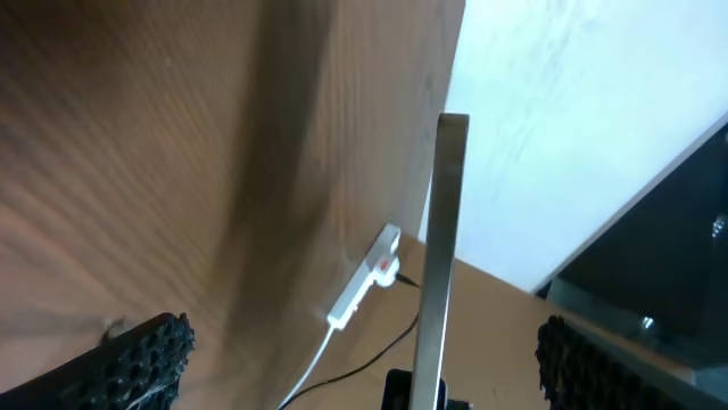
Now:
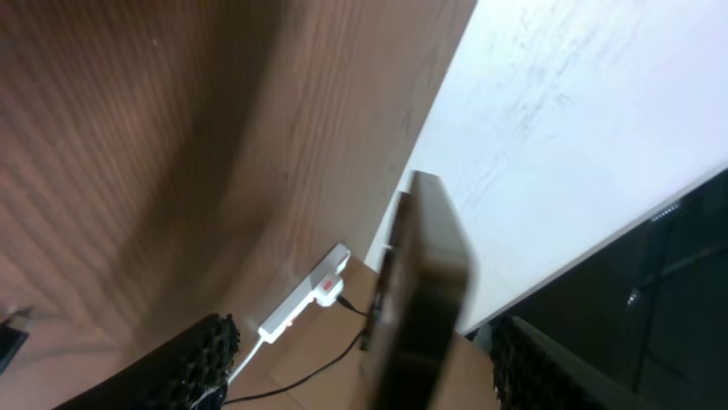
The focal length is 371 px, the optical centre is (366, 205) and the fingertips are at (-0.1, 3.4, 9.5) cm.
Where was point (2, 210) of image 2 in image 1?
[80, 236]
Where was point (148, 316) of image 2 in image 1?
[225, 318]
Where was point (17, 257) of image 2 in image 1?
[100, 275]
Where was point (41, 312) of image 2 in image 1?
[130, 321]
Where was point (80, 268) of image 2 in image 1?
[153, 278]
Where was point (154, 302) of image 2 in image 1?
[230, 307]
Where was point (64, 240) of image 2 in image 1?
[134, 256]
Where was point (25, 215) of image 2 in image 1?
[99, 239]
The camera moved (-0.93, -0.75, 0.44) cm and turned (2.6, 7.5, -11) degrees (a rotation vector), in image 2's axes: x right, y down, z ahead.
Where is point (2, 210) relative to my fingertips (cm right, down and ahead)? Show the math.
Match in image 1: (80, 236)
Lens distortion: small
With the camera's turn undone = (80, 236) rotated by (-2.6, -7.5, 11) degrees = (-10, 191)
Shift in y = 191 − 210 = -19 px
Pixels from centre = 191 − 205 = -14 px
Depth = (focal length × move down − pixels from centre × move ahead) / shift = (371 × (-0.75) − (-14) × 0.44) / (-19) = (-278.25 − (-6.16)) / (-19) = -272.09 / (-19) = 14.3 cm
Right of the camera ≈ -14.2 cm
Down from the camera ≈ 0.2 cm
From the fingertips = (right, down, depth) − fingertips = (-14.2, 0.2, 14.3) − (-0.1, 3.4, 9.5) = (-14.1, -3.2, 4.8) cm
Between the fingers? no
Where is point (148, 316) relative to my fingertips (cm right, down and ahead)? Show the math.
Match in image 1: (225, 318)
Lens distortion: small
With the camera's turn undone = (225, 318) rotated by (-2.6, -7.5, 11) degrees = (141, 308)
Shift in y = 308 − 316 = -8 px, too small to triangulate
Depth ≈ 28.2 cm
Right of the camera ≈ -16.8 cm
Down from the camera ≈ 8.5 cm
From the fingertips = (right, down, depth) − fingertips = (-16.8, 8.5, 28.2) − (-0.1, 3.4, 9.5) = (-16.7, 5.1, 18.7) cm
Between the fingers? no
